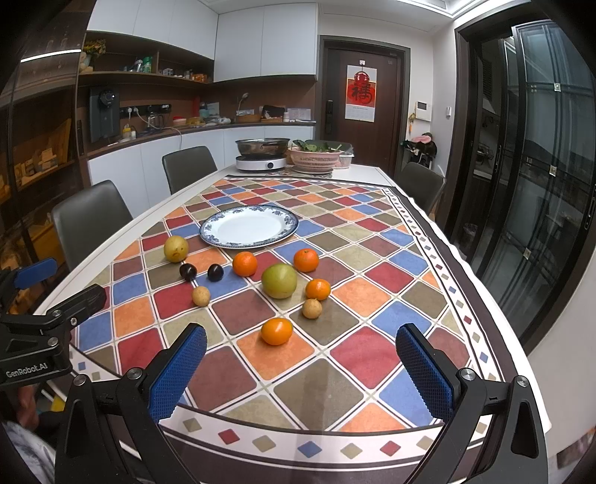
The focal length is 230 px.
Question: How far off is the plate at (248,227) from whoever took this picture in cm? Round it. Return JSON.
Answer: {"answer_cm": 50}

Question: what is distance of the spot at (238,226) to the camera
Measure in cm. Round it. Return JSON.
Answer: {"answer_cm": 50}

Question: In terms of depth, which comes first from the camera: the spot at (185,348) or the spot at (279,436)? Return JSON.
Answer: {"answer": "spot at (185,348)"}

Question: Depth-wise, the spot at (177,145) or the spot at (212,283): which comes first? Return JSON.
Answer: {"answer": "spot at (212,283)"}

Question: Work out whether the spot at (353,387) or the spot at (312,82) is the more distant one. Return JSON.
Answer: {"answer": "spot at (312,82)"}

